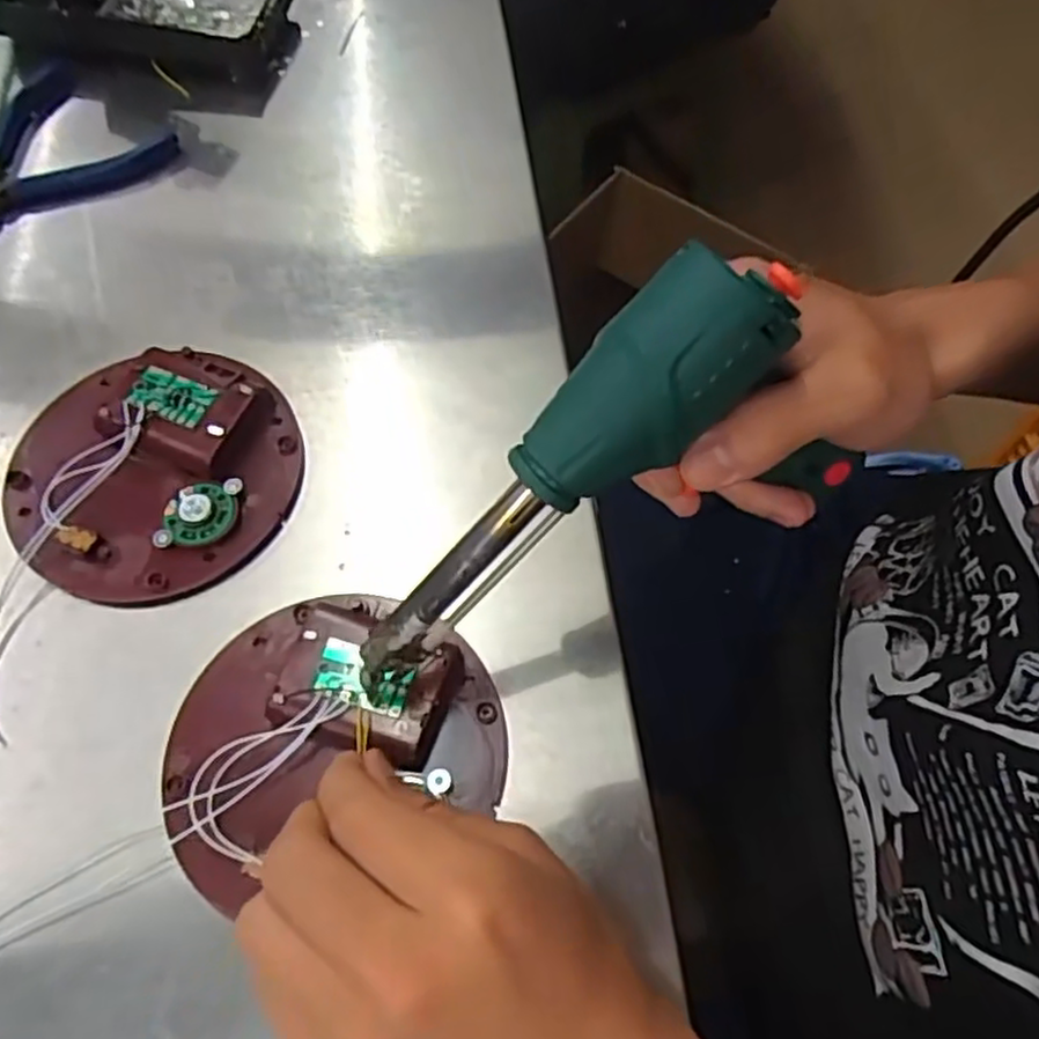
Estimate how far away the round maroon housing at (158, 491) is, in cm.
35.0
